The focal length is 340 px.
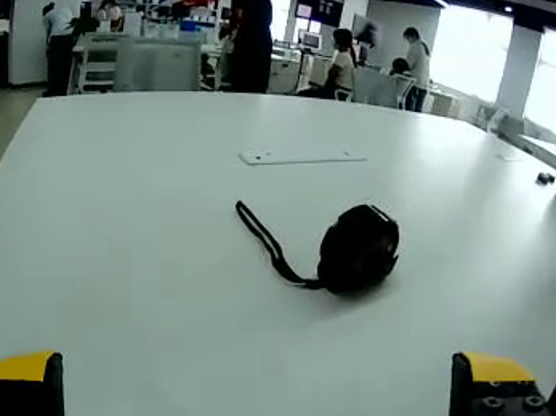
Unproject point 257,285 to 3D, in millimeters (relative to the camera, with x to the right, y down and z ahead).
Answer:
(-21, 78, 335)

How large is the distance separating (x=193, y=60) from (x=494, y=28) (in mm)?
5535

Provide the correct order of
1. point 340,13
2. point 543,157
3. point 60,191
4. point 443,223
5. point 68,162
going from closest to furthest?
point 60,191 → point 68,162 → point 443,223 → point 543,157 → point 340,13

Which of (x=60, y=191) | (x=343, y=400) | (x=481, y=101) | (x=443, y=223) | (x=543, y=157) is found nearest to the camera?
(x=343, y=400)

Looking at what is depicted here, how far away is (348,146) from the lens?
32.50 inches

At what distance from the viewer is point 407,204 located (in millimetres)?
586

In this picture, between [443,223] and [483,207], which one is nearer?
[443,223]

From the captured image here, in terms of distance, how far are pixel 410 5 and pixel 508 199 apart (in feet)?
22.324

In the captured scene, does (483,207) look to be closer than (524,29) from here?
Yes

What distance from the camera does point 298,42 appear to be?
12.342 ft

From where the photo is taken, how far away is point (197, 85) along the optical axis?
5.388 feet

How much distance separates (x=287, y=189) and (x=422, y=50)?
4.509 metres

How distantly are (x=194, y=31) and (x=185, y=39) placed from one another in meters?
3.936

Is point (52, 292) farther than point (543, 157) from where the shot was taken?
No

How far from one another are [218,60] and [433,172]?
299.8 centimetres

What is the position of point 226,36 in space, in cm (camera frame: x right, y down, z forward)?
(-49.1, -166.5, 295.3)

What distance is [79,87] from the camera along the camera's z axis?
97.54 inches

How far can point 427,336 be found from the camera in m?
0.305

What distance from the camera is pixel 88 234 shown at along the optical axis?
34.5 cm

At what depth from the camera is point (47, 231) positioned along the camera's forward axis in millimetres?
330

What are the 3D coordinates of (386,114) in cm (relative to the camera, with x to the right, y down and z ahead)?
(48.0, -41.0, 139.7)

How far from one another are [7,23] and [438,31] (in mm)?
7565

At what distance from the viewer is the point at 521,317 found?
345mm
